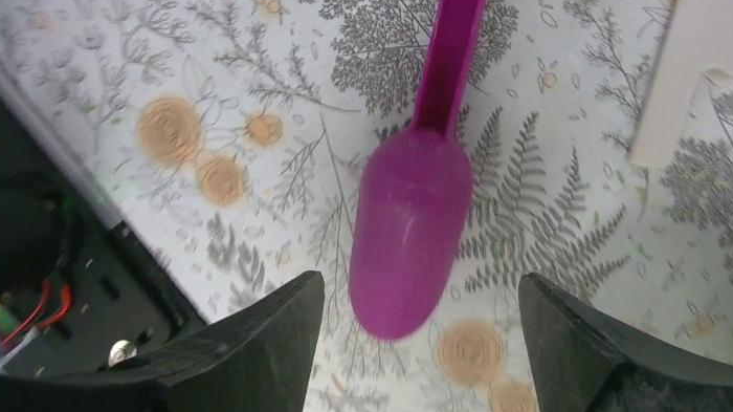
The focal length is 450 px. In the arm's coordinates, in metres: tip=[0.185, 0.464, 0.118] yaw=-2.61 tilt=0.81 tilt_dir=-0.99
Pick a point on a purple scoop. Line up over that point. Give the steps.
Purple scoop: at (409, 234)
Spot straight below the gripper: (430, 253)
Gap right in the image ≈ -0.009 m
Gap up in the image ≈ 0.010 m
Image right, in the arm's axes = (cos(yaw), sin(yaw)) = (cos(-2.61), sin(-2.61)) = (-0.862, -0.507)
Image up, in the arm's axes = (-sin(yaw), cos(yaw)) = (0.507, -0.862)
Move = gap right * image right + gap up * image up = -0.009 * (-0.862, -0.507) + 0.010 * (0.507, -0.862) = (0.013, -0.004) m
Target = tip + move = (0.185, 0.464) + (0.013, -0.004) = (0.198, 0.460) m
Length of the move = sqrt(0.013^2 + (-0.004)^2) = 0.014 m
Lined up already (within 0.02 m)? 0.014 < 0.02, so yes
